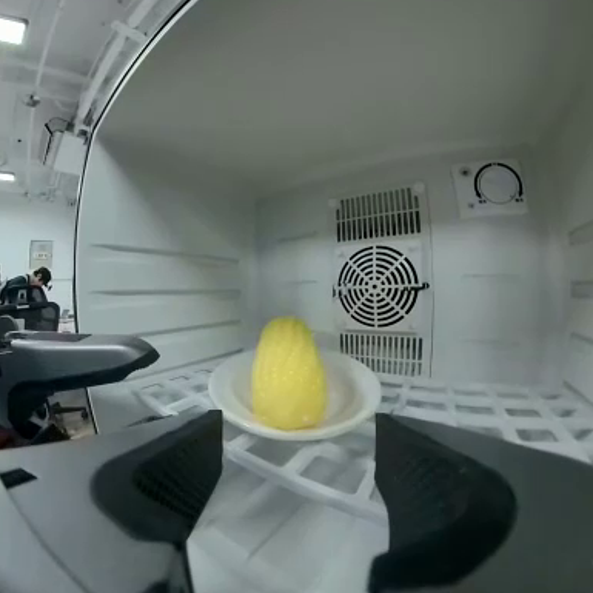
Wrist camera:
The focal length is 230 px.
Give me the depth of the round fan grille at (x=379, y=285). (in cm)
Roughly 21.7 centimetres
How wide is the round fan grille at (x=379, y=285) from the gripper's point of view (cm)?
Roughly 7.9 centimetres
